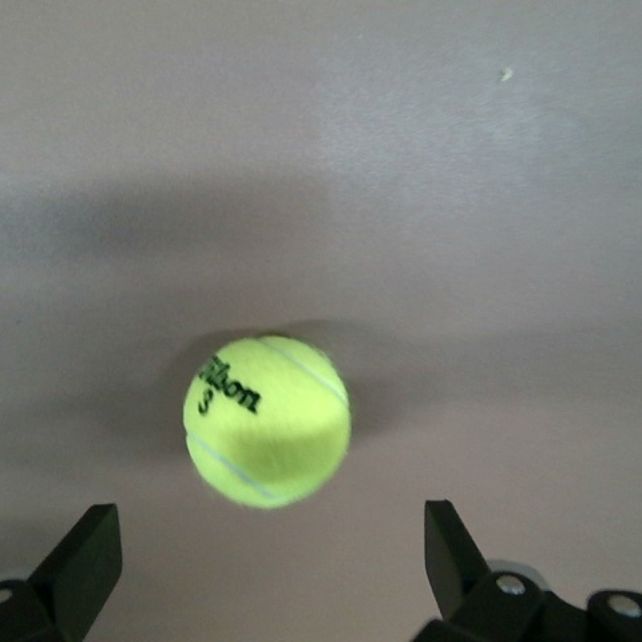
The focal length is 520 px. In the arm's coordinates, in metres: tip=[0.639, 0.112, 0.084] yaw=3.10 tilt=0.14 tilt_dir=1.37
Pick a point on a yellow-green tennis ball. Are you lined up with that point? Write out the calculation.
Yellow-green tennis ball: at (266, 404)
Where the gripper would land: (278, 465)
Gap right in the image ≈ -0.004 m
Gap up in the image ≈ 0.022 m
Image right, in the arm's axes = (cos(yaw), sin(yaw)) = (cos(3.10), sin(3.10)) = (-0.999, 0.042)
Image up, in the arm's axes = (-sin(yaw), cos(yaw)) = (-0.042, -0.999)
Move = gap right · image right + gap up · image up = -0.004 · (-0.999, 0.042) + 0.022 · (-0.042, -0.999) = (0.003, -0.022) m
Goal = tip + move = (0.639, 0.112) + (0.003, -0.022) = (0.642, 0.090) m
Distance to move = √(0.003² + (-0.022)²) = 0.022 m
Lined up (within 0.02 m)? 0.022 ≥ 0.02, so no
